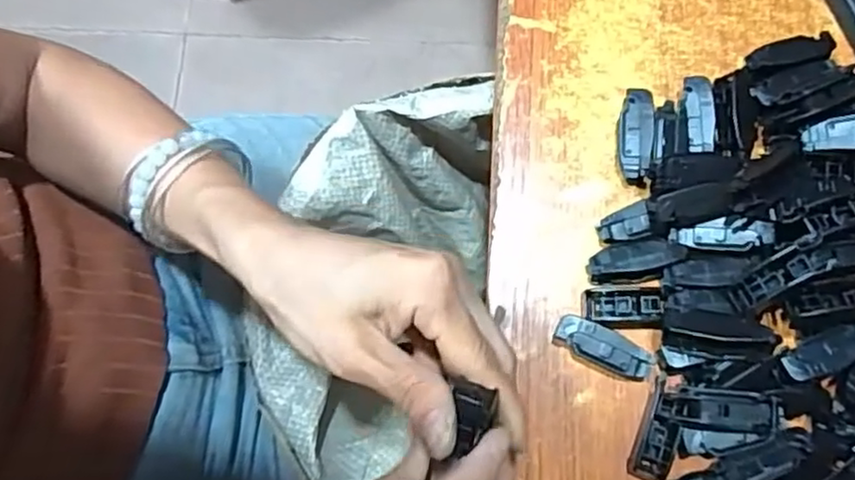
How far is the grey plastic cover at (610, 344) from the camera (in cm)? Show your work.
Edge pixels: (555, 326), (653, 371)
Physical size ≈ 5.4 cm
Size in the image = sqrt((653 - 555)^2 + (371 - 326)^2) = 108 px
Focal length ≈ 660 px
Depth = focal length * physical size / size in the image = 660 * 5.4 / 108 = 33.0 cm
